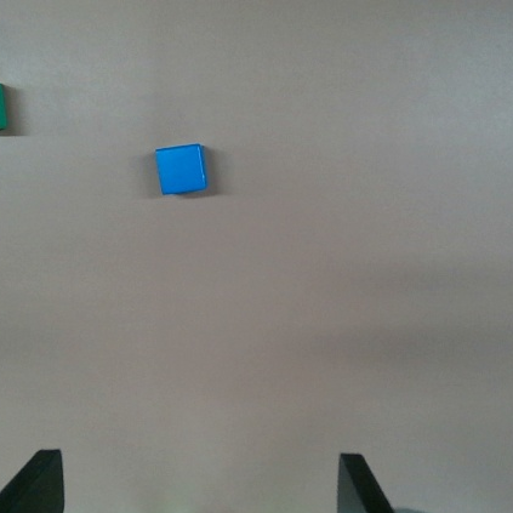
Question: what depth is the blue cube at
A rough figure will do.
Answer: Looks like 517 mm.

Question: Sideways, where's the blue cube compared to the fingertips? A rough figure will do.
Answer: For the blue cube: 46 mm left.

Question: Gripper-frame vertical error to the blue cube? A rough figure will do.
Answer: Roughly 154 mm up.

